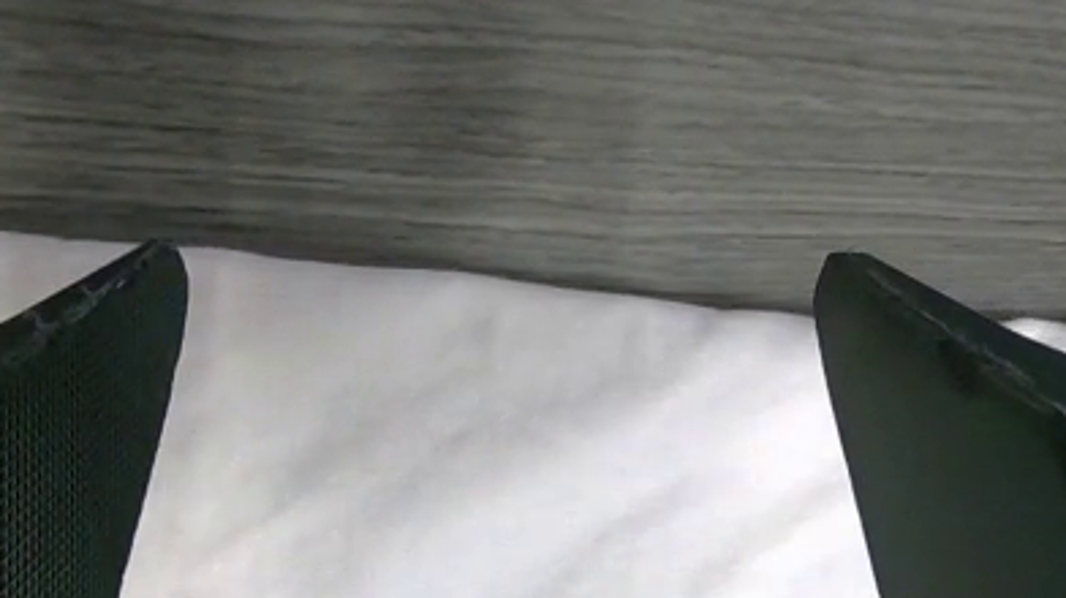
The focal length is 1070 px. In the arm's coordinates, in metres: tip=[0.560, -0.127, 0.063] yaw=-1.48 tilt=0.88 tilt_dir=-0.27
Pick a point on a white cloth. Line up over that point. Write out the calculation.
White cloth: pixel (482, 531)
Where the gripper would land: (417, 230)
Offset right in the picture: about 0.014 m
Offset up in the picture: about -0.057 m
Picture right, in the arm's axes = (cos(yaw), sin(yaw)) = (cos(-1.48), sin(-1.48)) = (0.091, -0.996)
Picture up, in the arm's axes = (-sin(yaw), cos(yaw)) = (0.996, 0.091)
Move = offset right * picture right + offset up * picture up = 0.014 * (0.091, -0.996) + (-0.057) * (0.996, 0.091) = (-0.055, -0.019) m
Target = tip + move = (0.560, -0.127) + (-0.055, -0.019) = (0.505, -0.146) m
Distance to move = sqrt((-0.055)^2 + (-0.019)^2) = 0.058 m
Lined up to begin with (within 0.02 m)? 0.058 >= 0.02, so no
